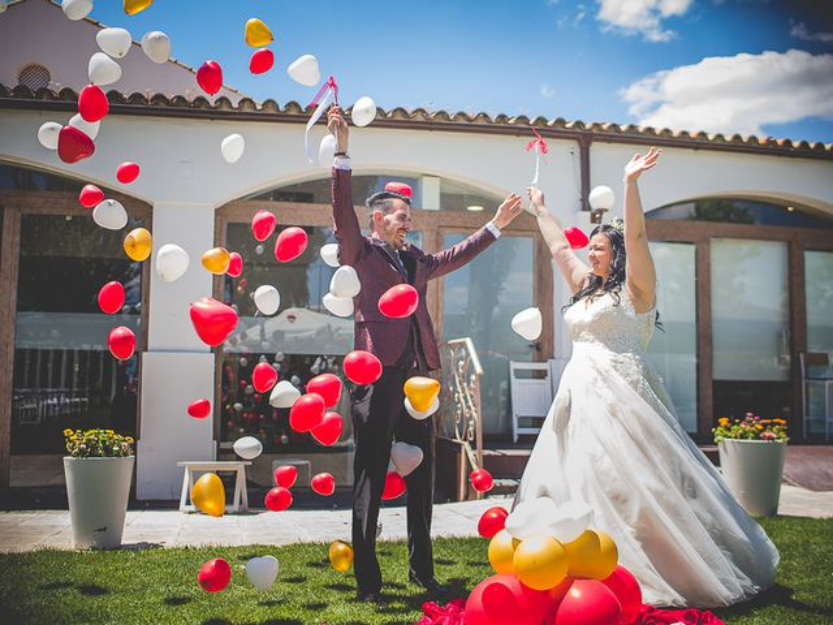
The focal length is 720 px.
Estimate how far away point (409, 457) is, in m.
3.480
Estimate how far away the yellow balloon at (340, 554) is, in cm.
353.7
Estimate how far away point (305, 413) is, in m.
3.150
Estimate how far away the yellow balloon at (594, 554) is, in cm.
252.5
